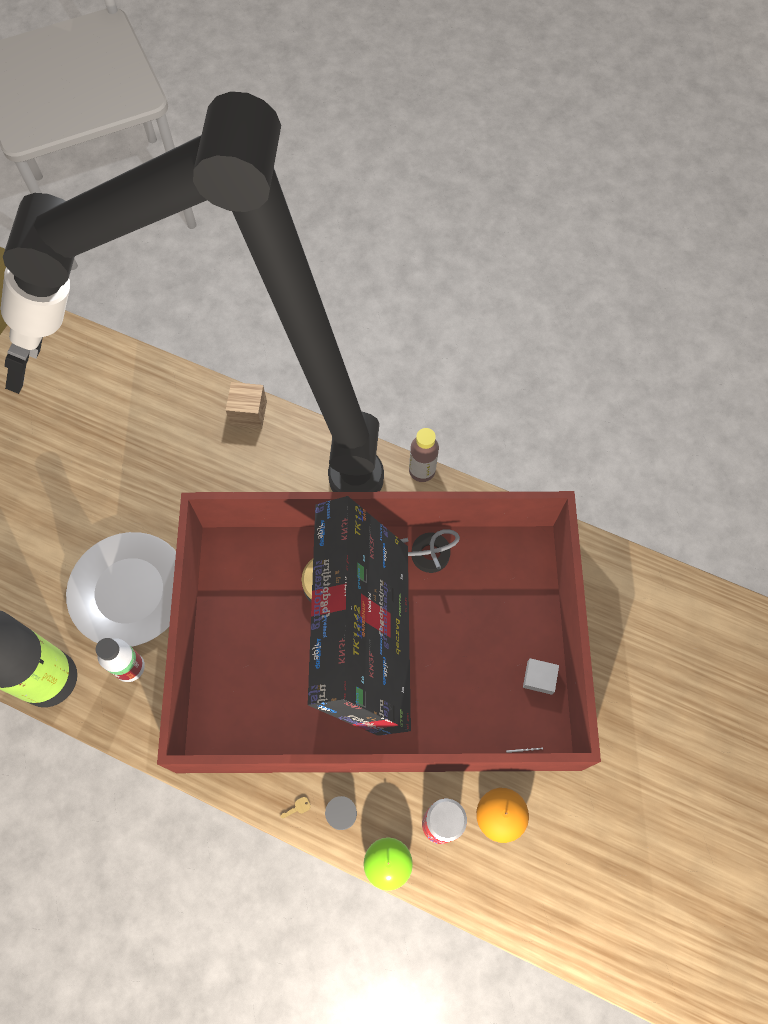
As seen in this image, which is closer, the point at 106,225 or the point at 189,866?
the point at 106,225

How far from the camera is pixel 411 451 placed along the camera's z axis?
138.7 cm

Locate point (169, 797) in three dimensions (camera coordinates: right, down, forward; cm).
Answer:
(-50.6, 67.4, 204.3)

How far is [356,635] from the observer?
3.802 ft

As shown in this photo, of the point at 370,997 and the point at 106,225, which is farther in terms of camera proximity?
the point at 370,997

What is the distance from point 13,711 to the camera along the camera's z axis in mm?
2116

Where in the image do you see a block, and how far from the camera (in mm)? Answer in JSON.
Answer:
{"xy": [541, 676], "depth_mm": 1311}

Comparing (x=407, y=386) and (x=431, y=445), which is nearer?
(x=431, y=445)

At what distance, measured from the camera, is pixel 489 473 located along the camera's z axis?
236.9 cm

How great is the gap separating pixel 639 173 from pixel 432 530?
190.3 cm

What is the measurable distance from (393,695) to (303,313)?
54.4 cm

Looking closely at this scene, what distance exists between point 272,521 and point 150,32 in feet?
7.873

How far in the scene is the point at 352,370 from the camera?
2490 mm

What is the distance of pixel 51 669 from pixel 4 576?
0.246 metres

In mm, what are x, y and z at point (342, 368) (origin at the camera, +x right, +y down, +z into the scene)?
(-54, -187, 1130)

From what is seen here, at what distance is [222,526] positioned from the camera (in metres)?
1.420

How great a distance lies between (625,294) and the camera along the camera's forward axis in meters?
2.598

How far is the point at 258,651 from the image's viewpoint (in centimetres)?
134.5
